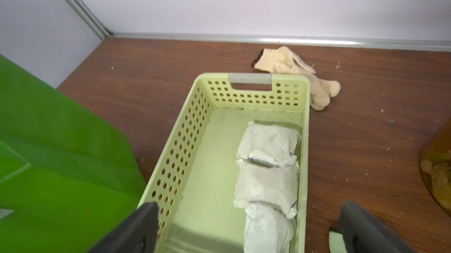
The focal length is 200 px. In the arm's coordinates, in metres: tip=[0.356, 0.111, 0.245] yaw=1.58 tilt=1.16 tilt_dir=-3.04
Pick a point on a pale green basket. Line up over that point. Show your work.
Pale green basket: pixel (183, 139)
Spot straight below the gripper: (273, 250)
Offset right in the image ≈ -0.139 m
Offset up in the image ≈ 0.148 m
Image right, in the arm's axes = (cos(yaw), sin(yaw)) = (cos(1.58), sin(1.58)) = (-0.009, 1.000)
Image up, in the arm's axes = (-sin(yaw), cos(yaw)) = (-1.000, -0.009)
Move = offset right · image right + offset up · image up = -0.139 · (-0.009, 1.000) + 0.148 · (-1.000, -0.009) = (-0.147, -0.140) m
New position = tip + move = (0.356, 0.111) + (-0.147, -0.140) = (0.209, -0.029) m
Distance to move = √((-0.147)² + (-0.140)²) = 0.203 m
Already lined up (within 0.02 m)? 0.203 ≥ 0.02, so no
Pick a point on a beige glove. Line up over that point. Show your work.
Beige glove: pixel (285, 63)
Spot straight below the gripper: (273, 250)
Offset right in the image ≈ 0.062 m
Offset up in the image ≈ 0.330 m
Image right, in the arm's axes = (cos(yaw), sin(yaw)) = (cos(1.58), sin(1.58)) = (-0.009, 1.000)
Image up, in the arm's axes = (-sin(yaw), cos(yaw)) = (-1.000, -0.009)
Move = offset right · image right + offset up · image up = 0.062 · (-0.009, 1.000) + 0.330 · (-1.000, -0.009) = (-0.331, 0.059) m
New position = tip + move = (0.356, 0.111) + (-0.331, 0.059) = (0.025, 0.170) m
Distance to move = √((-0.331)² + 0.059²) = 0.336 m
Already lined up (within 0.02 m)? 0.336 ≥ 0.02, so no
